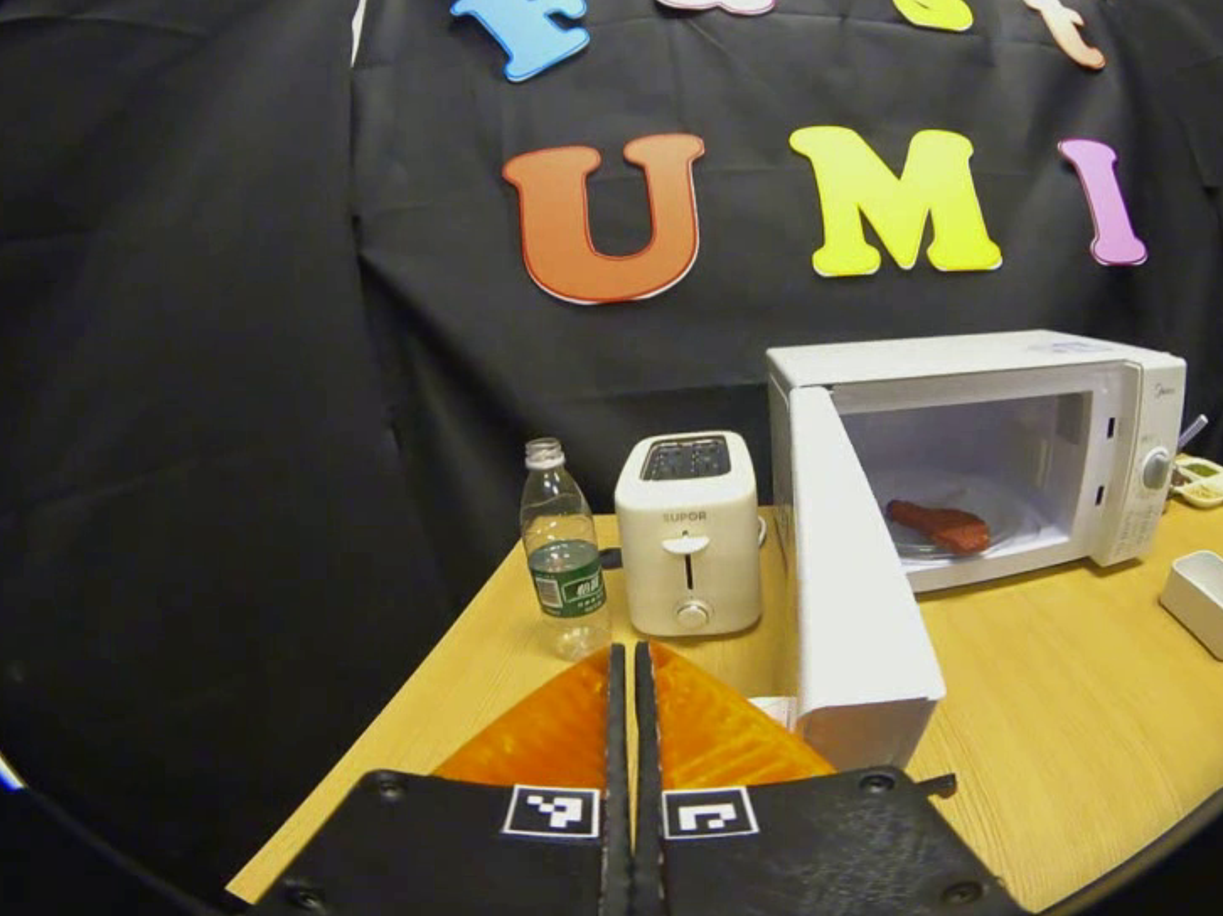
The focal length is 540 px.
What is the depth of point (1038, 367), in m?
0.357
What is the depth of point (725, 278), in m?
0.775
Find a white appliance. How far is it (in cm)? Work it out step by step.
Pixel: (684, 494)
Edge pixels: (621, 543), (759, 525)
Size in the image = sqrt((759 - 621)**2 + (543 - 525)**2) = 139 px
Actual size ~ 11.5 cm
Distance from the camera = focal length * actual size / size in the image = 540 * 11.5 / 139 = 44.7 cm
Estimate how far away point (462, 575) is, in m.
0.858
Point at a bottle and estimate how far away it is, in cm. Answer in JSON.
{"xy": [556, 511], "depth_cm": 39.9}
